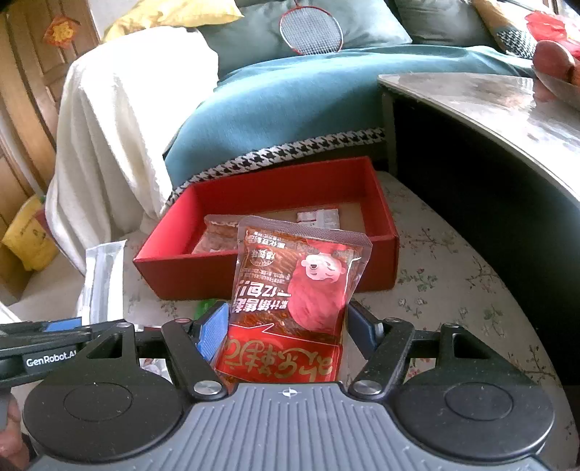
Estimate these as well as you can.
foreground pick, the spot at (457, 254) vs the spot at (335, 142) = The spot at (457, 254).
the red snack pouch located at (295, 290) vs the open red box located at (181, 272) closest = The red snack pouch.
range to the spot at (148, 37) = 36.8 centimeters.
